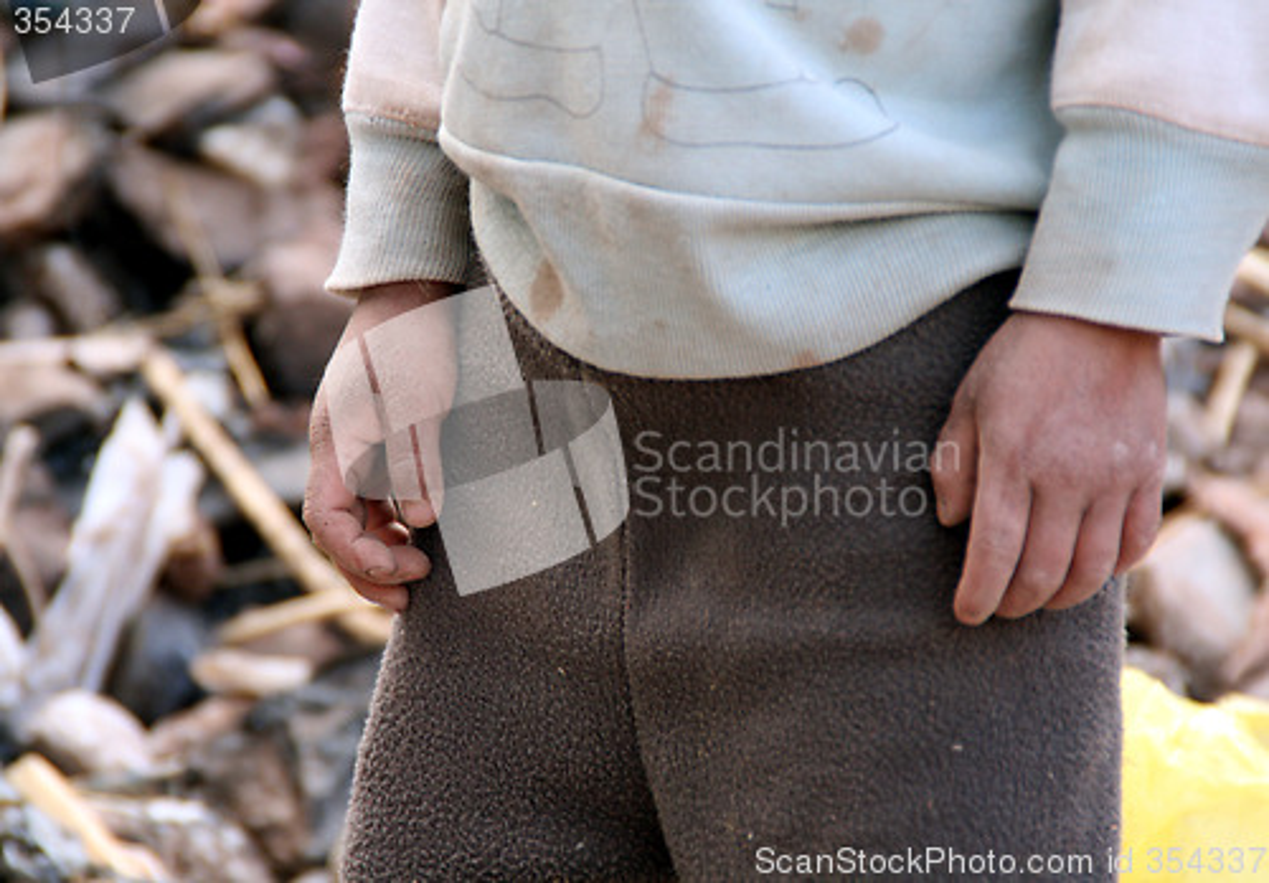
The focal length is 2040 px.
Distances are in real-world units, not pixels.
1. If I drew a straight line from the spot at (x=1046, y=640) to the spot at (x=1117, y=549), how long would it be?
1.6 inches
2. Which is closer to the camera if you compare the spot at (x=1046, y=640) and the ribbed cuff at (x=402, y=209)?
the spot at (x=1046, y=640)
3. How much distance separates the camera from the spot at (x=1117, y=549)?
26.7 inches
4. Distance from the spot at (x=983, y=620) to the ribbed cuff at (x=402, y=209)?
11.1 inches
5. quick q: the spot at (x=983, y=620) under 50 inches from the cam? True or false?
true
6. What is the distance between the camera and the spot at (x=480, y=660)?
31.1 inches
